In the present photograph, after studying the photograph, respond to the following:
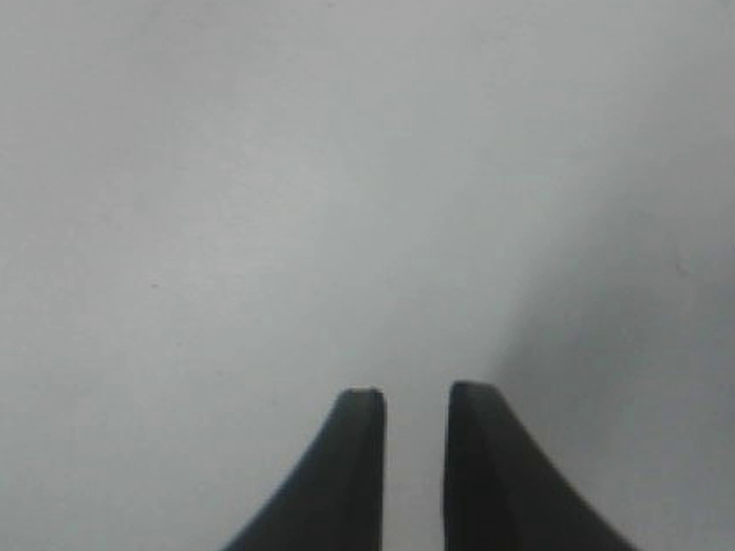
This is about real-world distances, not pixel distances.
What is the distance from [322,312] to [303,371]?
1.5 cm

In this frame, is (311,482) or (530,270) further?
(530,270)

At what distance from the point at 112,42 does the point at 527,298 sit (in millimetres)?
117

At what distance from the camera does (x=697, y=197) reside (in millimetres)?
195

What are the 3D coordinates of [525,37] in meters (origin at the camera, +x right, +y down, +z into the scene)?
(0.037, -0.055, 0.198)

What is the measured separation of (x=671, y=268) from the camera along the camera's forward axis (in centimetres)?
19.7

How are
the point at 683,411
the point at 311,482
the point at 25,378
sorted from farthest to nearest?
the point at 25,378 → the point at 683,411 → the point at 311,482

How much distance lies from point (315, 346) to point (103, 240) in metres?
0.058

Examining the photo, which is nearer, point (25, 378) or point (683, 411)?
point (683, 411)

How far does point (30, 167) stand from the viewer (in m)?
0.215

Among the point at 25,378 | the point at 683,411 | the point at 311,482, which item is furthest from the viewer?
the point at 25,378

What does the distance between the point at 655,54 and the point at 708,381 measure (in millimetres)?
76

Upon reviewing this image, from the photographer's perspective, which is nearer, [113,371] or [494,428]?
[494,428]

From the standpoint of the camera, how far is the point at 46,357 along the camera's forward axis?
21.8 cm

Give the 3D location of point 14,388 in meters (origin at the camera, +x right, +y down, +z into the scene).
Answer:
(-0.086, 0.027, 0.220)

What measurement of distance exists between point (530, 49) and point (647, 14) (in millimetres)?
27

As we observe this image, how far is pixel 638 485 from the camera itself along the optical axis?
0.201 m

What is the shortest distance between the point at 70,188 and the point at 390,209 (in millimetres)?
78

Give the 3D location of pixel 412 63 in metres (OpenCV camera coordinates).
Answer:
(0.011, -0.050, 0.202)

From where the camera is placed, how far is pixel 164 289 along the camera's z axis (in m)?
0.213

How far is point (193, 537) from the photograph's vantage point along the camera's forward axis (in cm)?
21.7

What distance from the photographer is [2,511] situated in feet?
0.731

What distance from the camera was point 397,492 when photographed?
8.23 inches
